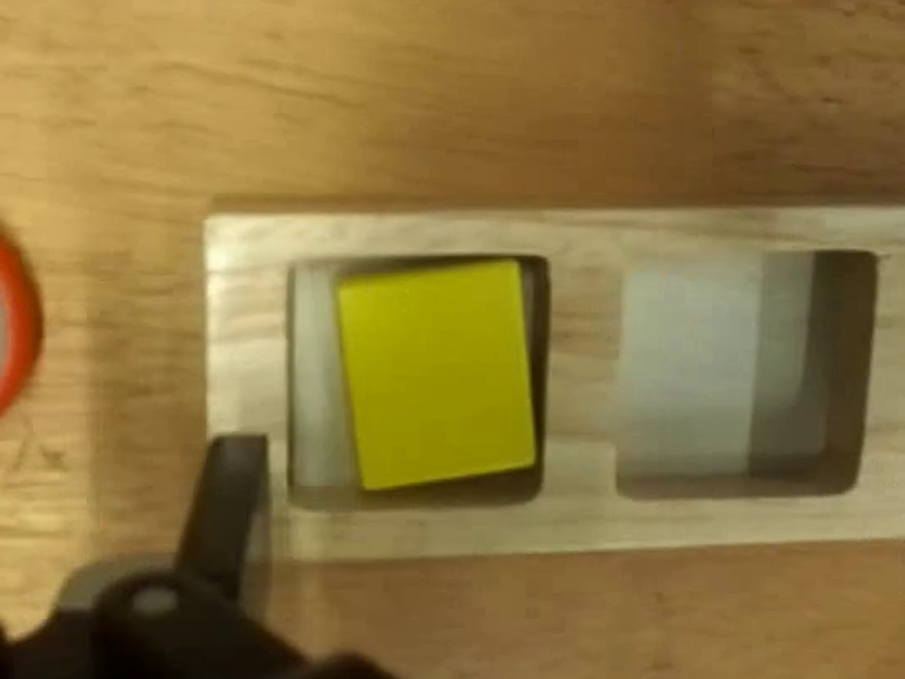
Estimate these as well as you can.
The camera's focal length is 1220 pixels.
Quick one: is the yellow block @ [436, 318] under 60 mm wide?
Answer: yes
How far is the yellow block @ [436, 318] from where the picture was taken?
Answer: 173 mm
